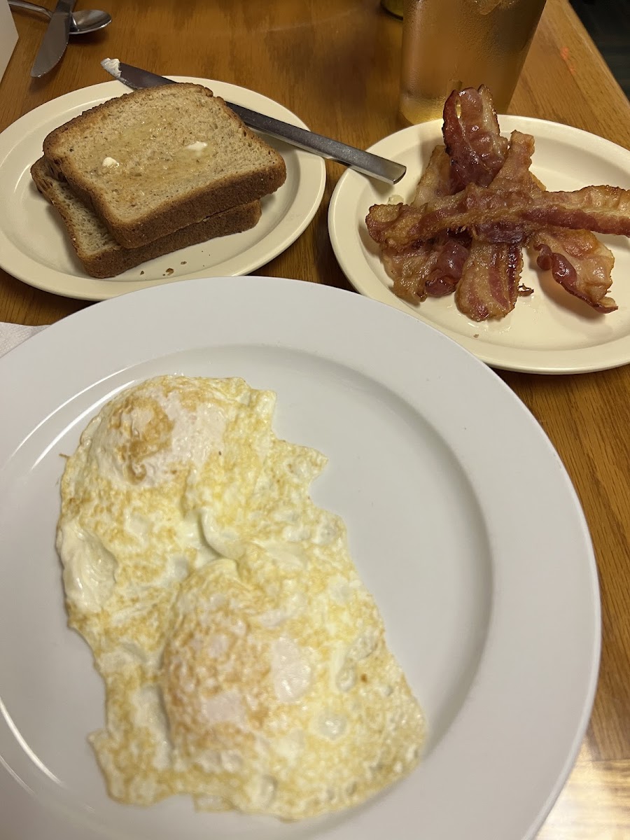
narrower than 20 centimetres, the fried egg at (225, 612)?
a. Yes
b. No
a.
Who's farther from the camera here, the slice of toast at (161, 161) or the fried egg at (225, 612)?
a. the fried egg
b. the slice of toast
b.
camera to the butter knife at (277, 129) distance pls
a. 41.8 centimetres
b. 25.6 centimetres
a.
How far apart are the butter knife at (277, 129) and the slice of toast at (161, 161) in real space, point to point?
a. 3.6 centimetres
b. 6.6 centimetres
b.
